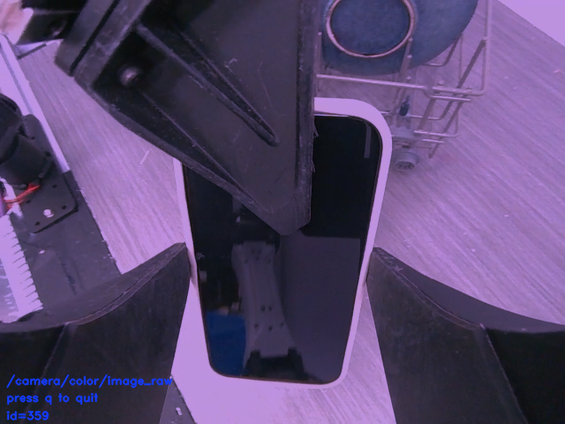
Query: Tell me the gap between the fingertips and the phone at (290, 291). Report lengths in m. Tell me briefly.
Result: Around 0.017 meters, I'd say.
